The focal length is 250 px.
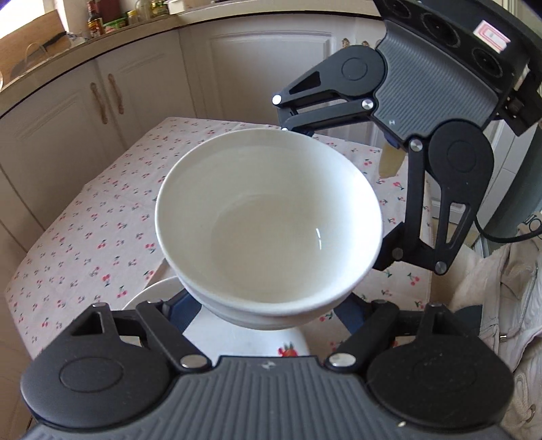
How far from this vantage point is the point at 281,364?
0.058 meters

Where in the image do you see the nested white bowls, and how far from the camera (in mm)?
(268,234), 154 mm

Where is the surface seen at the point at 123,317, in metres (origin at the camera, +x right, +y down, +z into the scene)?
(-0.058, 0.036, 0.084)

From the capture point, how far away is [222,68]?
2.535 feet

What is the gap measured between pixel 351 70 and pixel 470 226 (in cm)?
12.4

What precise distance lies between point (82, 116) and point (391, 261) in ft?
2.566

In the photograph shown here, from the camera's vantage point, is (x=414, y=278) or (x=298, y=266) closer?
(x=298, y=266)

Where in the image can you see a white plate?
(149, 294)

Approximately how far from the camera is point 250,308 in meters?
0.087

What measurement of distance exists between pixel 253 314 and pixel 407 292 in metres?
0.210

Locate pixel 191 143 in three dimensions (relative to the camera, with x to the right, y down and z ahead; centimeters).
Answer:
(-15.0, -16.4, 45.7)

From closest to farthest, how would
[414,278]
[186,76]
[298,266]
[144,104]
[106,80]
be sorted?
[298,266] → [414,278] → [106,80] → [144,104] → [186,76]

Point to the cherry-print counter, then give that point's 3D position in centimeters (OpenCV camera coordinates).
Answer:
[102,237], at (-24.7, 1.5, 31.6)

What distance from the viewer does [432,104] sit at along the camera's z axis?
0.112 m

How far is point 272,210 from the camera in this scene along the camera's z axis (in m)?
0.159

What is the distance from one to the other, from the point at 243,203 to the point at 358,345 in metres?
0.110

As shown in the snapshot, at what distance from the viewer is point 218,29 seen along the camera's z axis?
0.647 metres

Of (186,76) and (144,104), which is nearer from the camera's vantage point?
(144,104)

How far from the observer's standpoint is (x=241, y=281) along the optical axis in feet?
0.465

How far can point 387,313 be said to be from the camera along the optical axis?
0.087m
